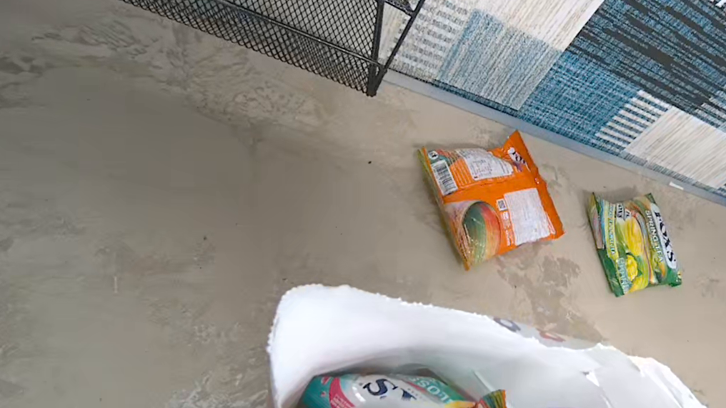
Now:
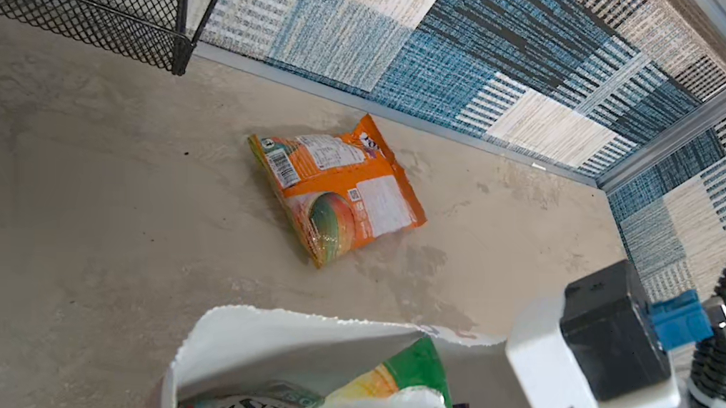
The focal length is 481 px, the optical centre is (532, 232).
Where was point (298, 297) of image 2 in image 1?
[448, 294]
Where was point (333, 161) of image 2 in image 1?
[485, 173]
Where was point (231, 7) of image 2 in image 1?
[410, 37]
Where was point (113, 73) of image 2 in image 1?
[322, 95]
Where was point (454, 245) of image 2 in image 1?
[588, 259]
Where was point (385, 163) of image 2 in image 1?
[529, 176]
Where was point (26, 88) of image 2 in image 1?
[264, 107]
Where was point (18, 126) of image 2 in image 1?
[257, 137]
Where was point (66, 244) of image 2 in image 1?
[283, 232]
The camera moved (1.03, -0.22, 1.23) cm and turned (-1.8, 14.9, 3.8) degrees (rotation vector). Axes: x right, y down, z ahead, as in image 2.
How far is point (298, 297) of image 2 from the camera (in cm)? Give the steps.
In image 1: (448, 294)
Lens distortion: small
Corrected for the turn = (448, 294) rotated by (1.8, -14.9, -3.8) degrees = (315, 293)
Disparity in x = 315 - 298 = 17 px
Pixels from centre = 315 - 532 = -217 px
Depth = (focal length · move right - pixels from centre · move ahead) / disparity = (481 · 1.03 - (-217) · 1.23) / 17 = (495.43 - (-266.91)) / 17 = 762.34 / 17 = 44.8 cm
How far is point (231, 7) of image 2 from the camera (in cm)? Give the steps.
In image 1: (410, 37)
Lens distortion: small, but non-square pixels can throw off triangulation
Depth by eye ≈ 49.6 cm
